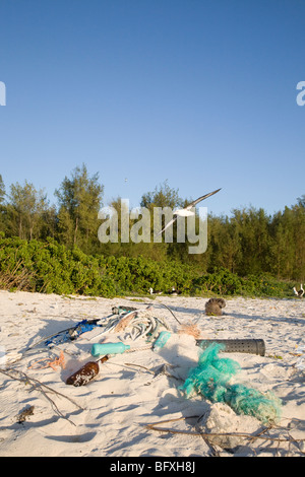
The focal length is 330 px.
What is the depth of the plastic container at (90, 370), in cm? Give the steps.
Edges: (70, 385), (109, 354)
True span ≈ 43.3 cm
Span in pixels = sqrt((109 - 70)^2 + (385 - 354)^2) = 50 px
Distance = focal length * true span / span in pixels = 330 * 43.3 / 50 = 285.8 cm
